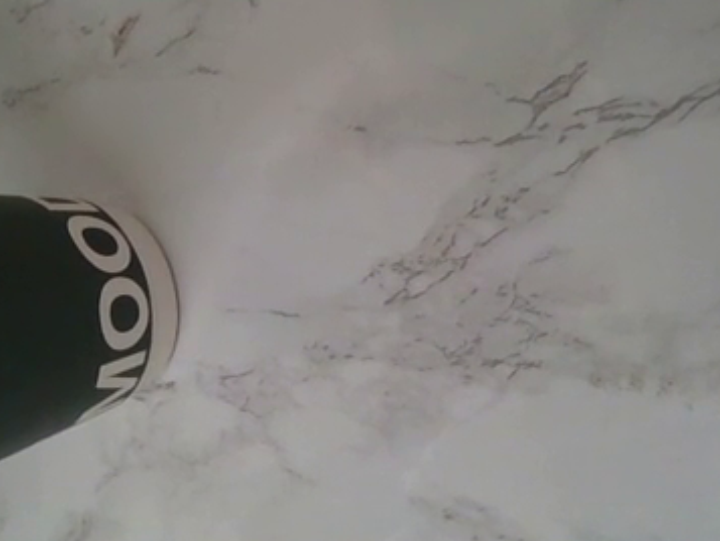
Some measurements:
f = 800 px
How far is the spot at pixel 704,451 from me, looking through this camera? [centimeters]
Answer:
16.4 centimeters
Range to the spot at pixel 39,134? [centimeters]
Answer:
25.8 centimeters
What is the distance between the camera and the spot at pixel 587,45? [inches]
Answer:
6.5 inches
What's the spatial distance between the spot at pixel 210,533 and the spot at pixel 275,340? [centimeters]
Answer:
7.0 centimeters
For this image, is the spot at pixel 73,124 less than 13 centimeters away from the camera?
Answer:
no
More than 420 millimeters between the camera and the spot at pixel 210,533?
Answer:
no
